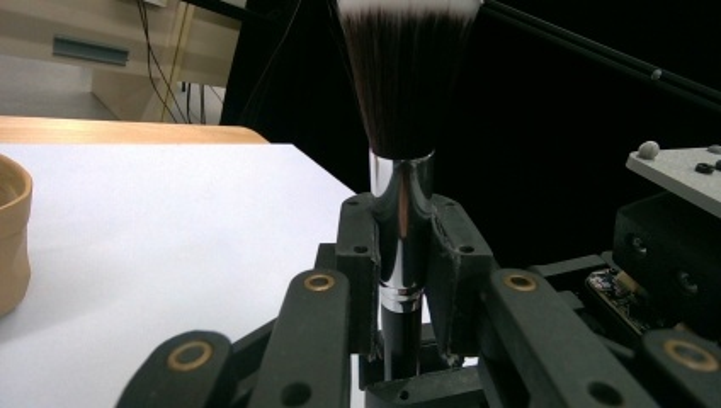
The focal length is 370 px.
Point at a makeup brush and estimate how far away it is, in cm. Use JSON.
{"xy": [403, 34], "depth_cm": 6.5}
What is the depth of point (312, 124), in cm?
141.6
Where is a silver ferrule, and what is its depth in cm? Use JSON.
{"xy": [402, 177], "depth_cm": 8.3}
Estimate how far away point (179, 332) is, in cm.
24.0
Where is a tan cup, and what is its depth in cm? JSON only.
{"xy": [16, 181], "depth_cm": 19.5}
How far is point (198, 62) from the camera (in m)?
1.541
